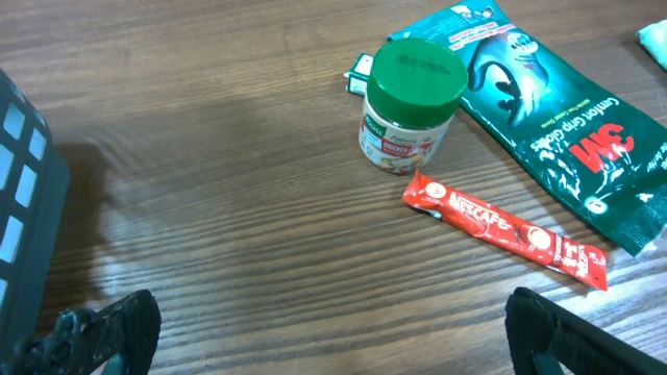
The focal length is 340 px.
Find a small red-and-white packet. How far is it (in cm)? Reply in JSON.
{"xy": [477, 218], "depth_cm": 25.3}
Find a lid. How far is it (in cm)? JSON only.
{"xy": [418, 79], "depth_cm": 22.3}
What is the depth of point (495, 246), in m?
0.254
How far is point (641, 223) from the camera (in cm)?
25.5
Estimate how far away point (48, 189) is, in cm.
23.9
